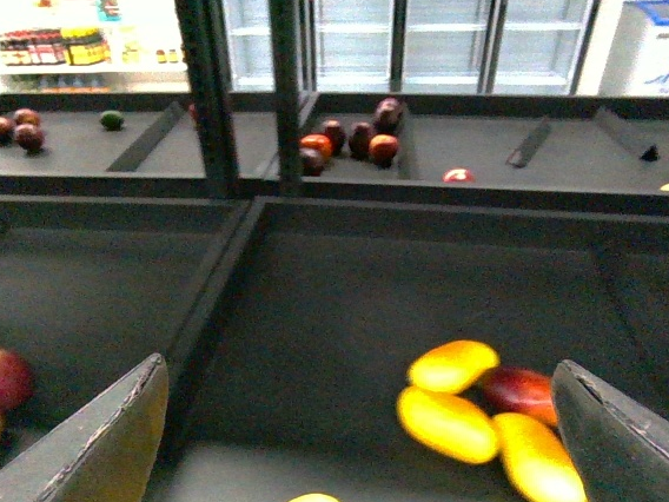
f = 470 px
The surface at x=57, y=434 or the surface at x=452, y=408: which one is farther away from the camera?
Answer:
The surface at x=452, y=408.
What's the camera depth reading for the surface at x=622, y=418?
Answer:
Approximately 8.0 cm.
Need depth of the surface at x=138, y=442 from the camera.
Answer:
Approximately 8.3 cm.
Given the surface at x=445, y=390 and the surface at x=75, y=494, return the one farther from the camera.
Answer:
The surface at x=445, y=390.
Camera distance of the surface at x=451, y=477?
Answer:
Approximately 51.3 cm.
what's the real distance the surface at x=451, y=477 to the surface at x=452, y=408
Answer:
Approximately 7.5 cm.
